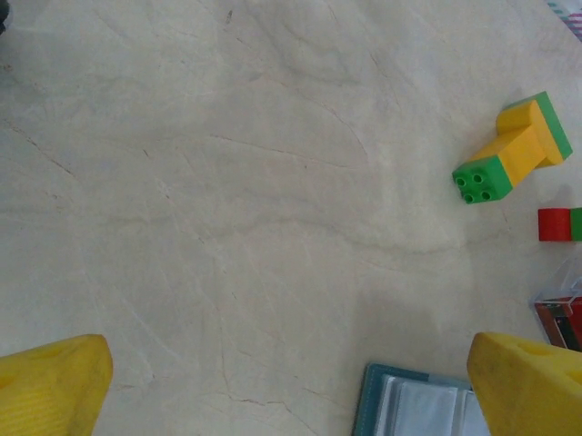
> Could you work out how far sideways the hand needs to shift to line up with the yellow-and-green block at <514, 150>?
Right 7.5 inches
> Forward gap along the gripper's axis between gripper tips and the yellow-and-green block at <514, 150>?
8.7 inches
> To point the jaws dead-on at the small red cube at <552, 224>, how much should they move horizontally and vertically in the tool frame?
Right 10.1 inches, down 3.2 inches
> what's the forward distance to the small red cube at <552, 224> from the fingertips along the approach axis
9.3 inches
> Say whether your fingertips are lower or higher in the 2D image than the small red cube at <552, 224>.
Lower
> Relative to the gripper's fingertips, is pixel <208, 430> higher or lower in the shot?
Lower
